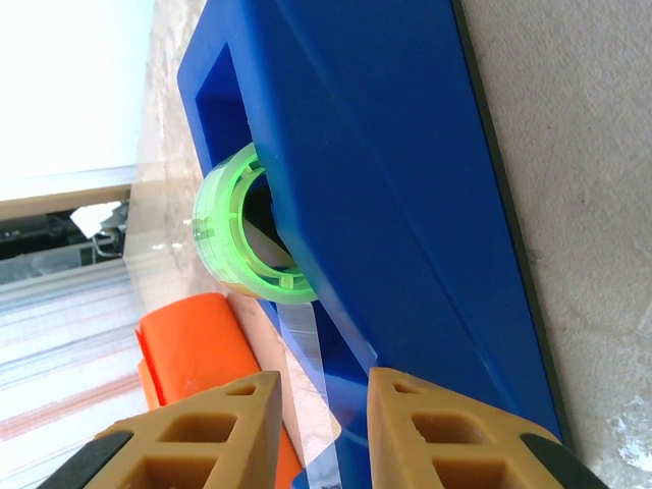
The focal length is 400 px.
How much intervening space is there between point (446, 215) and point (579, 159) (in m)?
0.04

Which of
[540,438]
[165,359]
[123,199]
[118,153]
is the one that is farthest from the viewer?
[123,199]

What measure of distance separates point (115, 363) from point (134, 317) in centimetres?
10.3

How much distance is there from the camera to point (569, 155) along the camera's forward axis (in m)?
0.10

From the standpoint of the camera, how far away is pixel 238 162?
89 mm

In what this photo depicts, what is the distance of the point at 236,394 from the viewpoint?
0.08 m

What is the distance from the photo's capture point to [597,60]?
0.09m

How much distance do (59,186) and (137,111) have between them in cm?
23.1

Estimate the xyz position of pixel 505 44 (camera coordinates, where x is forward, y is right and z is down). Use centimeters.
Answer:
(10.5, 4.8, -5.2)

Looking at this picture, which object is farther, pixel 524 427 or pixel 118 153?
pixel 118 153

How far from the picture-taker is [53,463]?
75.1 centimetres

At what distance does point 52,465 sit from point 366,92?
3.130 ft

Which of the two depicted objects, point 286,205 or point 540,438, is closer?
point 540,438

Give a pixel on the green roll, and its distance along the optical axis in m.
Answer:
(239, 229), 0.088 m

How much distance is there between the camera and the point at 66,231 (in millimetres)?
3398

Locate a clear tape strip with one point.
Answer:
(317, 357)

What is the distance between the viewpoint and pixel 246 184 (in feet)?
0.29

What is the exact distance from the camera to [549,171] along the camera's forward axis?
0.10m

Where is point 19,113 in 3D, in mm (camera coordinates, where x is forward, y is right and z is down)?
(476, -364, -154)
